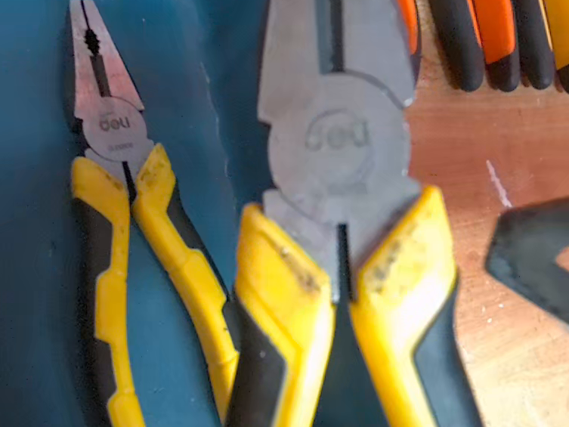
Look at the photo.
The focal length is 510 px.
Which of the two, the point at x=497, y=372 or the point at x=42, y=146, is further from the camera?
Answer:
point at x=497, y=372
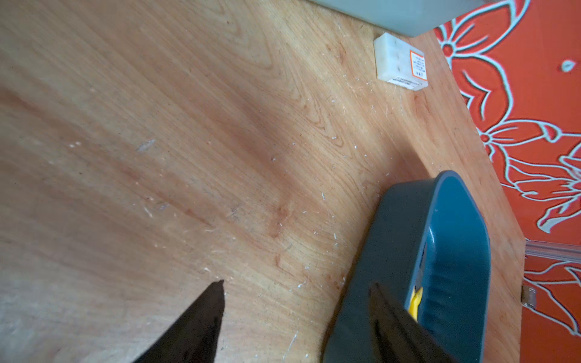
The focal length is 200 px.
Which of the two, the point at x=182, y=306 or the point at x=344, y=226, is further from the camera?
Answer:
point at x=344, y=226
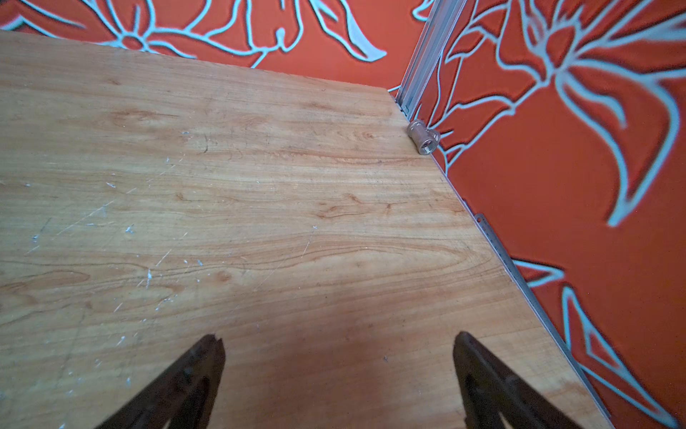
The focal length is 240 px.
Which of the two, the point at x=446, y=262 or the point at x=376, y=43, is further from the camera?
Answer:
point at x=376, y=43
